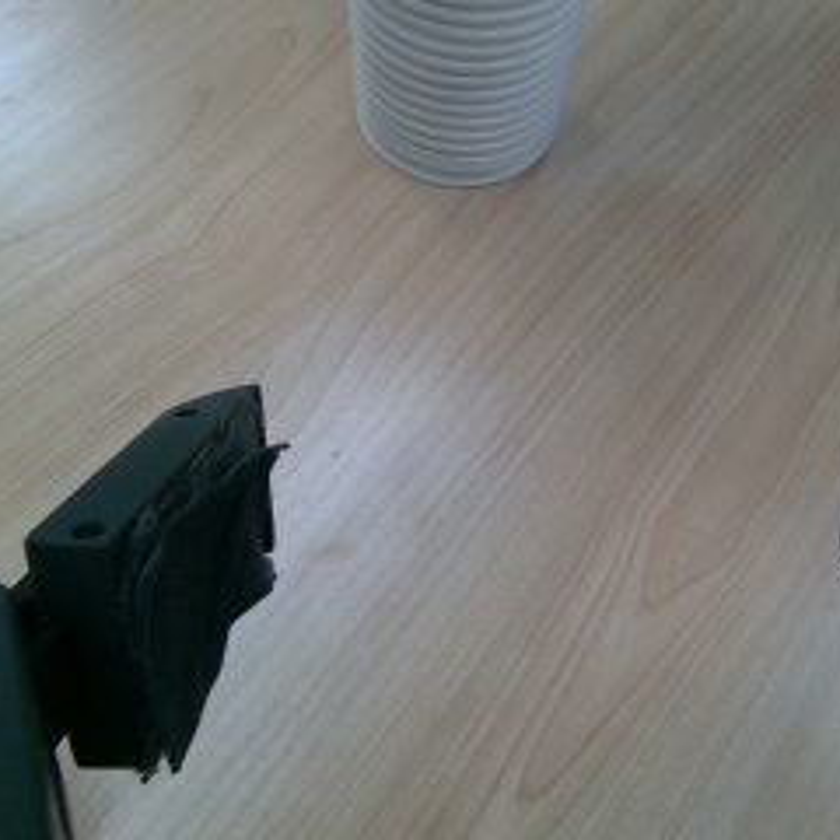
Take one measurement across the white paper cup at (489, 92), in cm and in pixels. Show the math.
True size ≈ 6.7 cm
Edges: (358, 92), (565, 92)
Apparent size = 565 - 358 = 207 px
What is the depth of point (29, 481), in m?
0.206
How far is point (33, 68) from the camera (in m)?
0.266
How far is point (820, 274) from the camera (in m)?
0.259
